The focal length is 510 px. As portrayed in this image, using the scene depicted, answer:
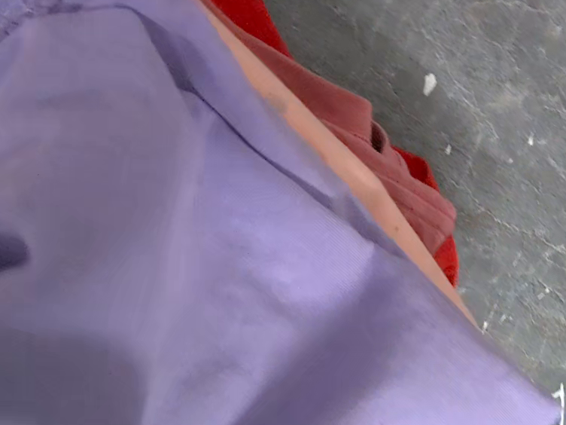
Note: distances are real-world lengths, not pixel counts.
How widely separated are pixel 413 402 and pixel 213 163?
0.248 ft

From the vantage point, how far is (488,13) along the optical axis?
24.9cm

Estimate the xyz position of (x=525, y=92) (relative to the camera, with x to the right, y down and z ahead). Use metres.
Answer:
(0.135, -0.062, 0.260)

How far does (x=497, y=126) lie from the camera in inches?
10.23

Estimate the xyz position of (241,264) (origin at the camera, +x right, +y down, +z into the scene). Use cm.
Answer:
(-0.9, 1.2, 13.2)

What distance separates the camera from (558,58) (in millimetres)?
260

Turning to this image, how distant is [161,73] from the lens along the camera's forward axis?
12.8 centimetres

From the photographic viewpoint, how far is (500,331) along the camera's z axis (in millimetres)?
281

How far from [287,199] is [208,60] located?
38 millimetres

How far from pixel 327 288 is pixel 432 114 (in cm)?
15.1

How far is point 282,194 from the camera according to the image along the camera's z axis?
0.133 metres

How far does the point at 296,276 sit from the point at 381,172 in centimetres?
9.2

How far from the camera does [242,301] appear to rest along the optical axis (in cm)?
13.1

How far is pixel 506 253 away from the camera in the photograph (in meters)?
0.274

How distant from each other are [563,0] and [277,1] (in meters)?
0.160

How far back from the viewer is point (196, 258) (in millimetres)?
130

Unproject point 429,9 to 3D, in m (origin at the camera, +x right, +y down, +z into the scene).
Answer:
(0.074, -0.095, 0.243)

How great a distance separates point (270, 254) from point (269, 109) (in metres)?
0.036
